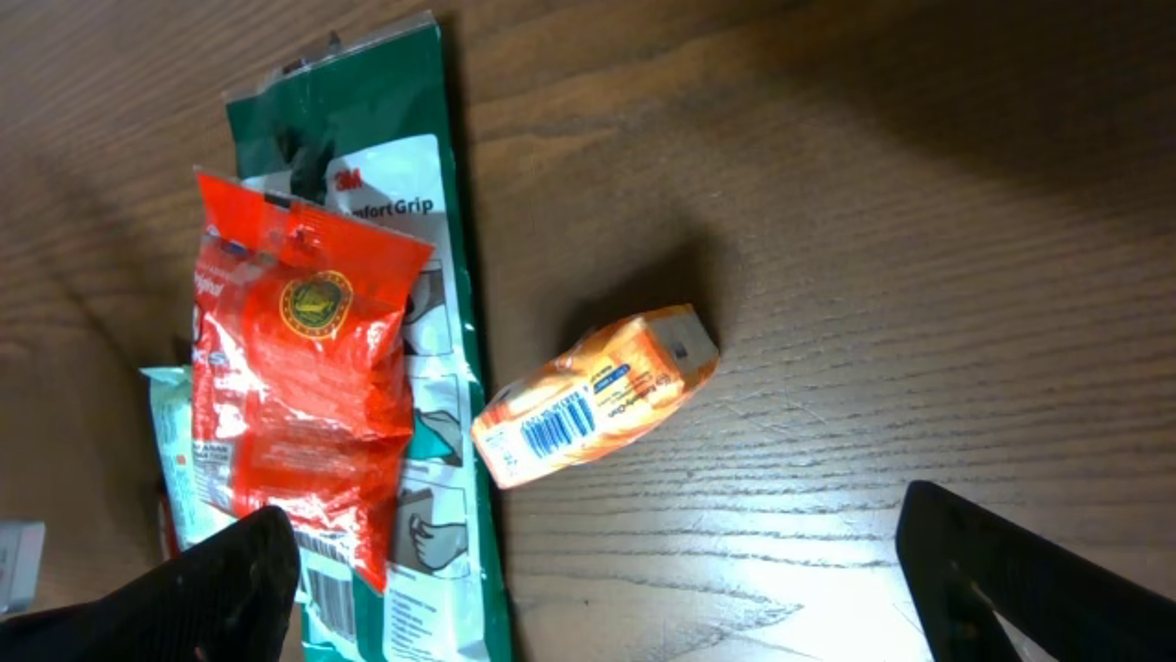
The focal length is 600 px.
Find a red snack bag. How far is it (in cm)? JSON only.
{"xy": [307, 273], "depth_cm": 22.4}
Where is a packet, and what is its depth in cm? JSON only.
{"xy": [570, 414], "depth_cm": 17.8}
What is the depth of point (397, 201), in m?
0.24
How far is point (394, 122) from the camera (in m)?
0.24
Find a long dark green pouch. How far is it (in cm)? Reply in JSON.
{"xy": [340, 127], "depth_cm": 25.4}
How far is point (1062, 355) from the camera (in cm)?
16.9
